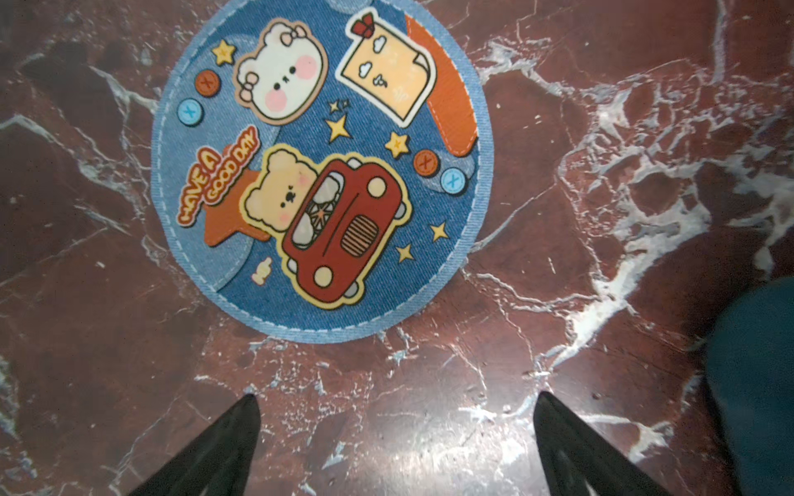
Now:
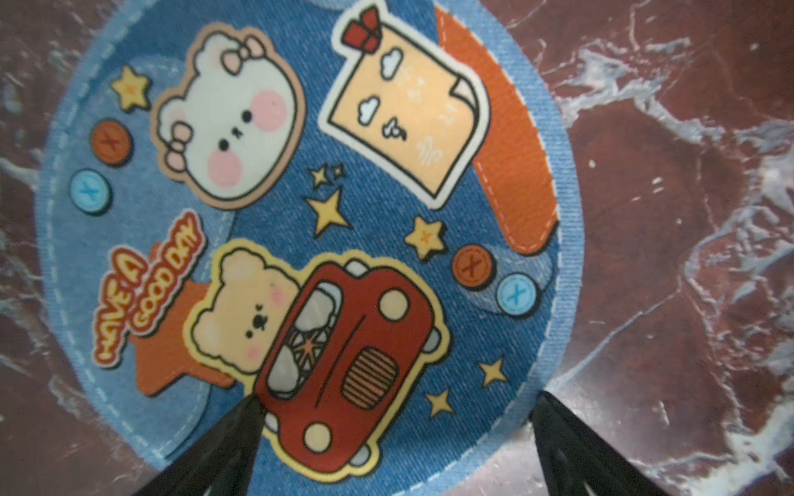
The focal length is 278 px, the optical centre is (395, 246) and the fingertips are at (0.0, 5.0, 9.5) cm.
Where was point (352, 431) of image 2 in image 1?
[346, 272]
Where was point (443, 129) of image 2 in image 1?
[409, 82]
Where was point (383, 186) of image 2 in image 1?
[372, 113]
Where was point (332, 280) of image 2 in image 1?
[338, 171]
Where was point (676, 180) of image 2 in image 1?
[548, 117]
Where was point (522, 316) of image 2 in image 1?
[456, 194]
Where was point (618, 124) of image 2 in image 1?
[512, 83]
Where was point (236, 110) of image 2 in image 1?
[286, 66]
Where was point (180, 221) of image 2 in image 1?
[245, 131]
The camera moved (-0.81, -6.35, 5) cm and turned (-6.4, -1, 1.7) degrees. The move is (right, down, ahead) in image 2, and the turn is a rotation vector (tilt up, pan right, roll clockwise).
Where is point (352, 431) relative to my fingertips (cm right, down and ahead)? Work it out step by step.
Match in image 1: (346, 272)
Lens distortion: small
Corrected for the turn = (346, 272) rotated by (6.4, 1, -1.7) degrees = (352, 242)
Disparity in y = 242 - 431 = -189 px
Pixels from centre = 242 - 246 = -4 px
Depth = (focal length * move down - pixels from centre * move ahead) / disparity = (278 * (-6.35) - (-4) * 5) / (-189) = (-1765.3 - (-20)) / (-189) = -1745.3 / (-189) = 9.2 cm
Right of the camera ≈ -1.5 cm
Down from the camera ≈ 5.8 cm
From the fingertips = (right, down, depth) - fingertips = (-1.5, 5.8, 9.2) - (0.0, 5.0, 9.5) = (-1.5, 0.8, -0.3) cm
Between the fingers? yes
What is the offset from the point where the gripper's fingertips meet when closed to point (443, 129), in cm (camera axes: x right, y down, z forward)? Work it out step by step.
Match in image 1: (409, 82)
Lens distortion: small, but non-square pixels can throw off triangulation
Estimated depth ≈ 8.7 cm
Right of the camera ≈ 1.5 cm
Down from the camera ≈ -3.4 cm
From the fingertips = (right, down, depth) - fingertips = (1.5, -3.4, 8.7) - (0.0, 5.0, 9.5) = (1.5, -8.4, -0.8) cm
Between the fingers? no
